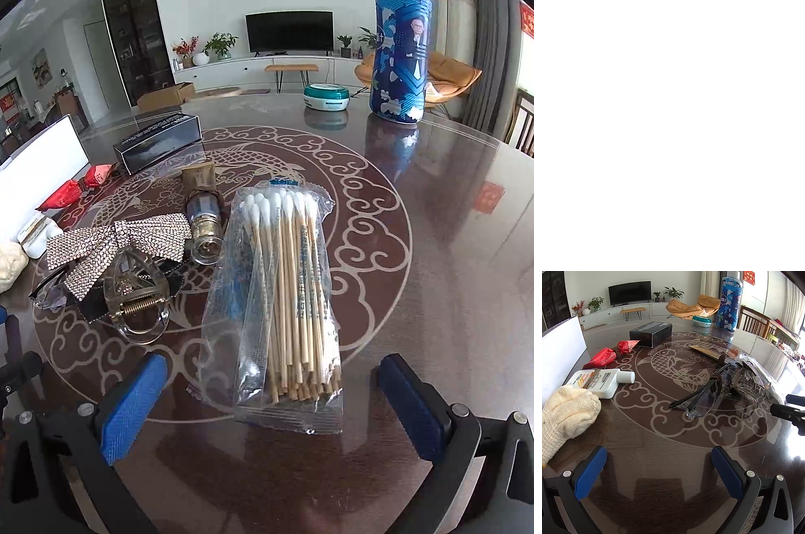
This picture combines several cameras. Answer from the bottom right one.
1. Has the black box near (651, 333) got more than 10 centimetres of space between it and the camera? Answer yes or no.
Yes
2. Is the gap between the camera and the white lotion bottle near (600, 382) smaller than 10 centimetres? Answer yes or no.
No
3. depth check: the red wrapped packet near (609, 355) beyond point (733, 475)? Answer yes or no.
Yes
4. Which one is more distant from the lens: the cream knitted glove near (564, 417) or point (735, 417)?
Point (735, 417) is the farther one.
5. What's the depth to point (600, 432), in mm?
Approximately 117 millimetres.
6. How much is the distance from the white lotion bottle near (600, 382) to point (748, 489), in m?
Straight line: 0.19 metres.
